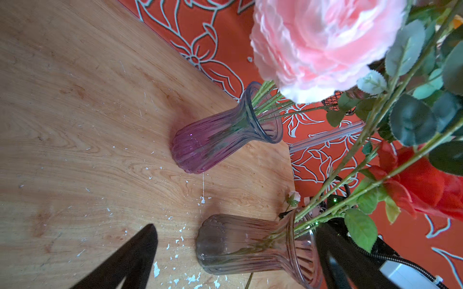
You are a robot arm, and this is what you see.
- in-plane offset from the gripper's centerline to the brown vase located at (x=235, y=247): right 2 mm and down 188 mm
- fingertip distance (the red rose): 163 mm
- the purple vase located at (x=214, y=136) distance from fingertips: 206 mm
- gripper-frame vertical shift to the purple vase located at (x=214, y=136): down 38 mm
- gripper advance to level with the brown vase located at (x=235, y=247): 106 mm
